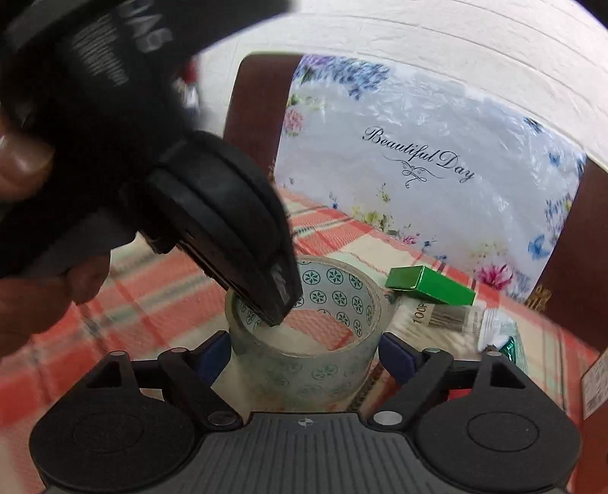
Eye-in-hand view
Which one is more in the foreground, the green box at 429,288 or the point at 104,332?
The point at 104,332.

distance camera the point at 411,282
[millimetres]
207 millimetres.

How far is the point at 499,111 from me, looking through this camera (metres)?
0.268 metres.

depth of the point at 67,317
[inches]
5.5 inches.

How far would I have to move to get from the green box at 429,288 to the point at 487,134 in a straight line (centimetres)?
25.9 centimetres.

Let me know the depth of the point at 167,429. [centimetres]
4.8 centimetres.

